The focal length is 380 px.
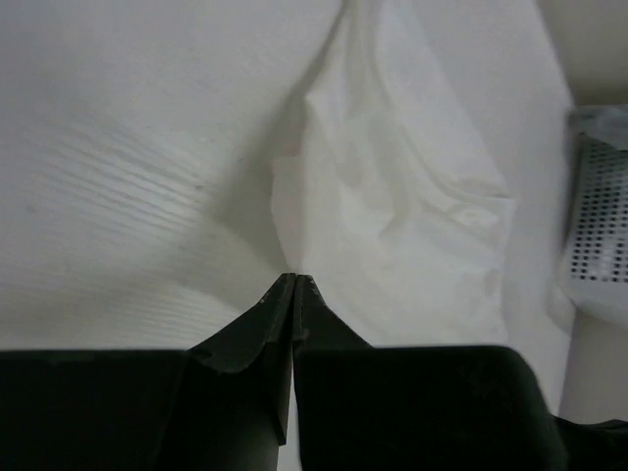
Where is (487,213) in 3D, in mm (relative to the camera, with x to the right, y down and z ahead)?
(189, -29, 398)

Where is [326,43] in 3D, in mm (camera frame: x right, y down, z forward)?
(12, -120, 232)

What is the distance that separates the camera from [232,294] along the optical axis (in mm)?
199

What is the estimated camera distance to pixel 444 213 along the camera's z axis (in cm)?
33.5

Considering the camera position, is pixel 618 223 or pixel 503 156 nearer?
pixel 503 156

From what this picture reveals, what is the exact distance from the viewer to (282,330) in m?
0.09

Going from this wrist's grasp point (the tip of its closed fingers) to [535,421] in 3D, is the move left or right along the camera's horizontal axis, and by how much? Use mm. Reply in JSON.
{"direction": "right", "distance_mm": 23}

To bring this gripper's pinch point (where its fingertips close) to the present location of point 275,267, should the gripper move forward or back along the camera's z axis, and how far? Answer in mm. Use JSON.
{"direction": "forward", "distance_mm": 68}

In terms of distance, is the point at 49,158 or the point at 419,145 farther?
the point at 419,145

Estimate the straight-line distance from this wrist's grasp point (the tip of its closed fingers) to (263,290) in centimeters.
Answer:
6.7

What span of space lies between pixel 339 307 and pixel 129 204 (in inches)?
5.73

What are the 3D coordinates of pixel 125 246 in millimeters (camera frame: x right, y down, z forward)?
(-77, 2, 162)

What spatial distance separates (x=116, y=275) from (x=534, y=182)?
20.50 inches

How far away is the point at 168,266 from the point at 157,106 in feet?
0.23

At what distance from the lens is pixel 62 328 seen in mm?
148

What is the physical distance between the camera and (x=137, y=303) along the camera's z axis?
0.17 m

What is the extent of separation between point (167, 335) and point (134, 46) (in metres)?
0.13

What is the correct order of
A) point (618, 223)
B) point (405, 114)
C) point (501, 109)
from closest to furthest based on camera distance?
point (405, 114) → point (501, 109) → point (618, 223)

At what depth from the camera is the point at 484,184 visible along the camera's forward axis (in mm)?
395

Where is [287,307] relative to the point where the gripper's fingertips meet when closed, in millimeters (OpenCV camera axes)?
(0, 2, -43)

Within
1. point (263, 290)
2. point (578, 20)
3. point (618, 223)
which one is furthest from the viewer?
point (618, 223)

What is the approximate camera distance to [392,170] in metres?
0.28

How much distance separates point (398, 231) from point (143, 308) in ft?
0.63

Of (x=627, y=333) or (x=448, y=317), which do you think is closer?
(x=448, y=317)

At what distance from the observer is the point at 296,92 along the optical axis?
0.22 metres

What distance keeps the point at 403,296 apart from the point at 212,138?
0.638 ft

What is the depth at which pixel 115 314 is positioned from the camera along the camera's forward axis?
161 mm
